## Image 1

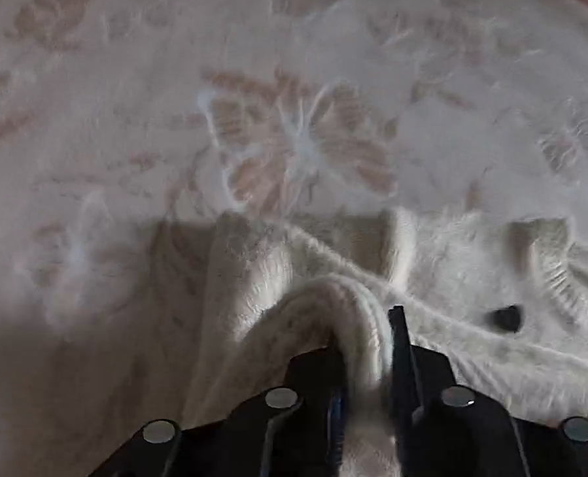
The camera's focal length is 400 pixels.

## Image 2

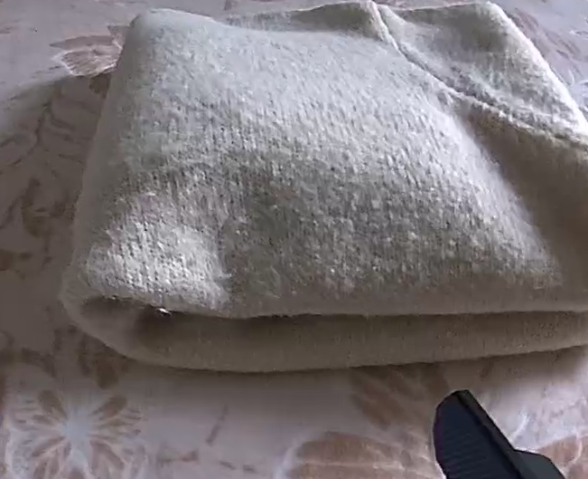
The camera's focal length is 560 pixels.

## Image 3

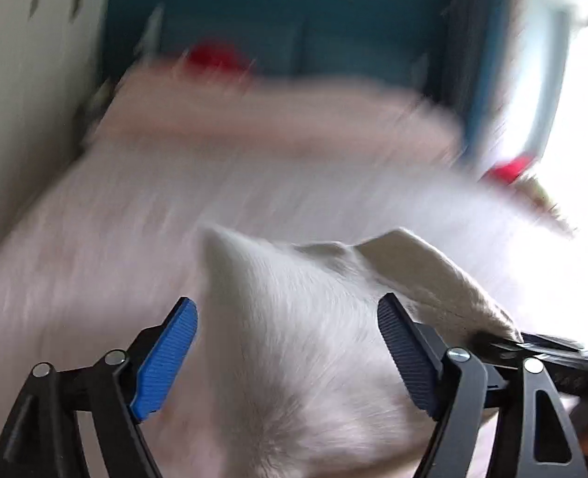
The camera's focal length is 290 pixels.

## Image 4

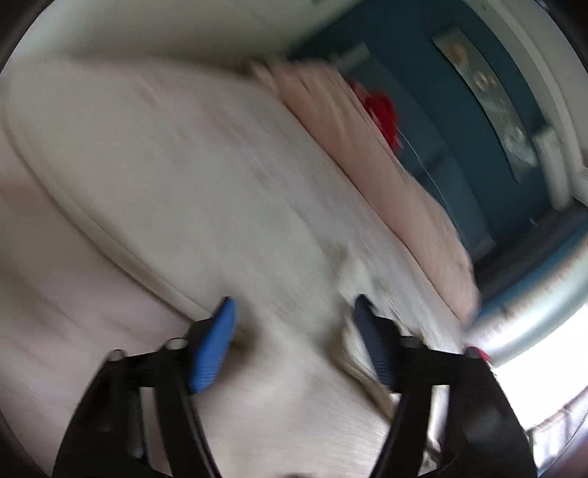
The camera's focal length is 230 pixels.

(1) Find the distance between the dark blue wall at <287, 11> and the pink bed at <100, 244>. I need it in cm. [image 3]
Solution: ~177.6 cm
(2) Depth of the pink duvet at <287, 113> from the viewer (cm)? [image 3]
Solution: ~94.2 cm
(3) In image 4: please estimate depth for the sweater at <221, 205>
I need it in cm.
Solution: ~19.9 cm
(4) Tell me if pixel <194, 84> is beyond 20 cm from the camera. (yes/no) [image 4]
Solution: yes
